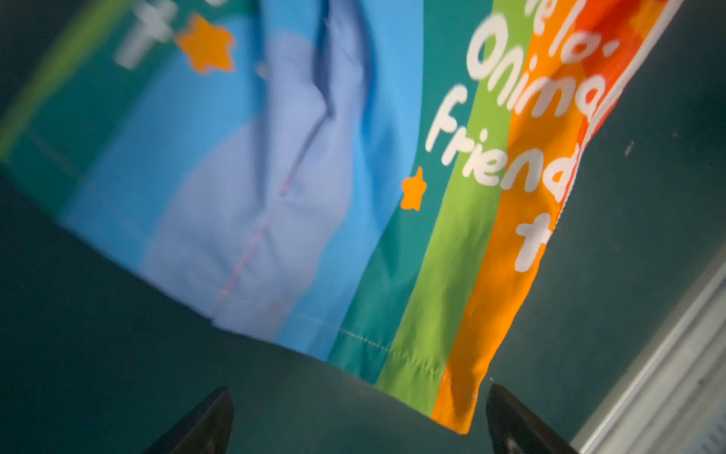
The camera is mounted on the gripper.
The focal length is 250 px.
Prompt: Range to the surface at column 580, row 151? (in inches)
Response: Maybe 6.4 inches.

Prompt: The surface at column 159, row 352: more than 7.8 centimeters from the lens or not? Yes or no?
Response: yes

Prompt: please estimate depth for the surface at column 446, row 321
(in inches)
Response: Depth: 6.7 inches.

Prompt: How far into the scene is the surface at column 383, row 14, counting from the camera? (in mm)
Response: The camera is 127 millimeters from the surface at column 383, row 14.

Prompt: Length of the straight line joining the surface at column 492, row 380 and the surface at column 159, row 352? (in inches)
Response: Around 9.0 inches, point to point.

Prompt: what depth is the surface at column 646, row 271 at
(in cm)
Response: It's about 20.7 centimeters away.

